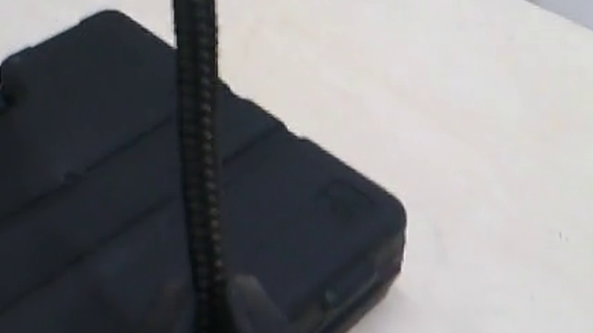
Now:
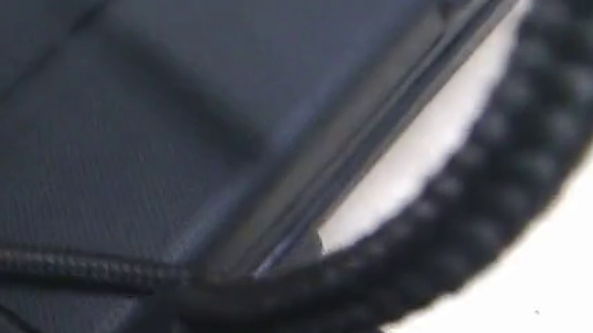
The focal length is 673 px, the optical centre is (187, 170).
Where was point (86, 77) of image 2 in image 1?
[71, 305]
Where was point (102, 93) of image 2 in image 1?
[80, 320]
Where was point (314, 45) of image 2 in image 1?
hidden
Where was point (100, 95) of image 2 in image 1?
[79, 321]
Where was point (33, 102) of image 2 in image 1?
[28, 316]
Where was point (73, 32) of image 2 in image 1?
[67, 267]
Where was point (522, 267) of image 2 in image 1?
out of view
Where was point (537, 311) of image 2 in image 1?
out of view
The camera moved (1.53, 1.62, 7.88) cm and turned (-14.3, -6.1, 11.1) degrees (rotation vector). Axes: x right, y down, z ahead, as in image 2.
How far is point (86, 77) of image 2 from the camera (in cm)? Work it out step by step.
In image 1: (71, 305)
Lens distortion: small
With the camera's turn undone = (71, 305) rotated by (14.3, 6.1, -11.1) degrees = (156, 148)
Disparity in y = 148 − 77 = 71 px
Pixels from centre = 148 − 170 = -22 px
Depth = (focal length × move down − pixels from centre × move ahead) / disparity = (673 × 1.62 − (-22) × 7.88) / 71 = (1090.26 − (-173.36)) / 71 = 1263.62 / 71 = 17.8 cm
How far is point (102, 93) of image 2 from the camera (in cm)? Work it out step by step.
In image 1: (80, 320)
Lens distortion: small
With the camera's turn undone = (80, 320) rotated by (14.3, 6.1, -11.1) degrees = (168, 160)
Disparity in y = 160 − 93 = 67 px
Pixels from centre = 160 − 170 = -10 px
Depth = (focal length × move down − pixels from centre × move ahead) / disparity = (673 × 1.62 − (-10) × 7.88) / 67 = (1090.26 − (-78.8)) / 67 = 1169.06 / 67 = 17.4 cm
